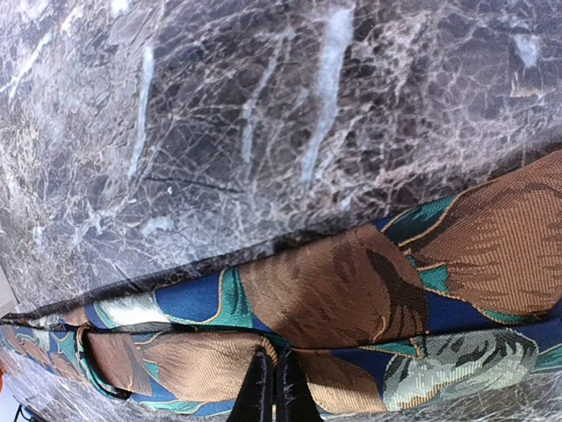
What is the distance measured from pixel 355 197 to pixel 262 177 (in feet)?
0.08

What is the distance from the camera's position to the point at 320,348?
84 mm

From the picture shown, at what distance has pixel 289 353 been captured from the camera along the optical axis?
0.09 meters

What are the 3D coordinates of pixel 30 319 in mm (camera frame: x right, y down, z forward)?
(-189, 84, 171)

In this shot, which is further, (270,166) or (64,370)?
(64,370)

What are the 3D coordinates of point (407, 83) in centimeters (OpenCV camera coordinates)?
(3.0, -2.8, 5.8)

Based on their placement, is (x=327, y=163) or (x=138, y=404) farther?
(x=138, y=404)

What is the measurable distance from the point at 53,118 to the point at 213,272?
0.09 m

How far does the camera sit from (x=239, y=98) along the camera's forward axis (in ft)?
0.23

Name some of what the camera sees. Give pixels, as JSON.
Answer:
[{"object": "folded tie", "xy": [334, 290]}]

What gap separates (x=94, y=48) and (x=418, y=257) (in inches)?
4.46

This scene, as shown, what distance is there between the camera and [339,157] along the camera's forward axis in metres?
0.07

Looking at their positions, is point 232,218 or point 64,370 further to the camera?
point 64,370

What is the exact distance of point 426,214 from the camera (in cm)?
6.4

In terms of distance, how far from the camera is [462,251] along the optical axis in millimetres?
61

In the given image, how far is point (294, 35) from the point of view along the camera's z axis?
0.200 ft

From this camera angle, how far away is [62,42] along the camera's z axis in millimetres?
79
